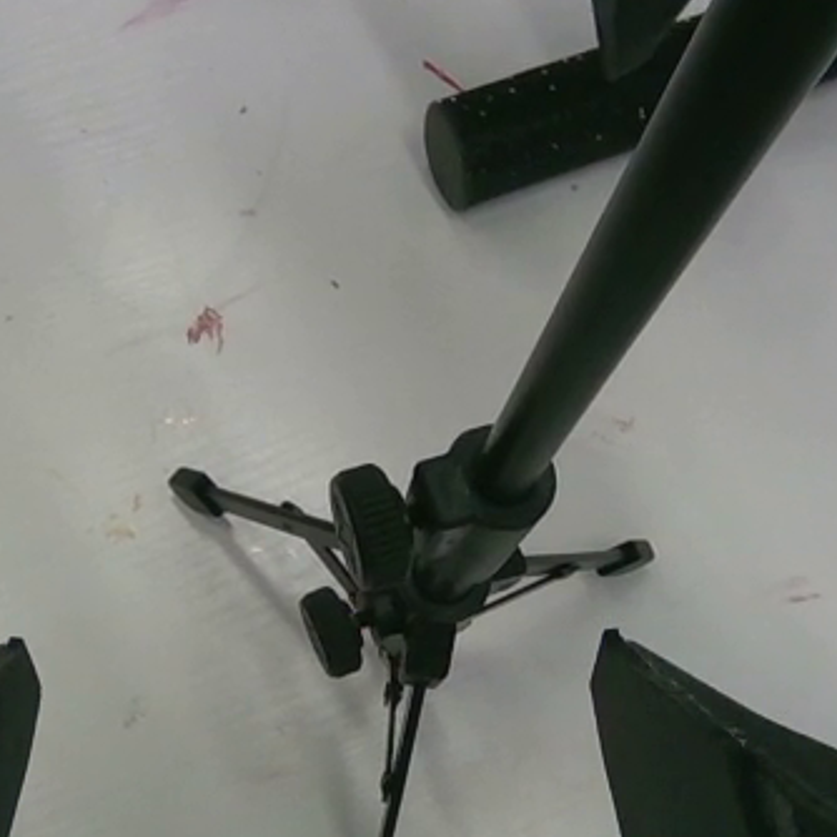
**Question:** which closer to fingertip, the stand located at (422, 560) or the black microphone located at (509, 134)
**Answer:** the stand

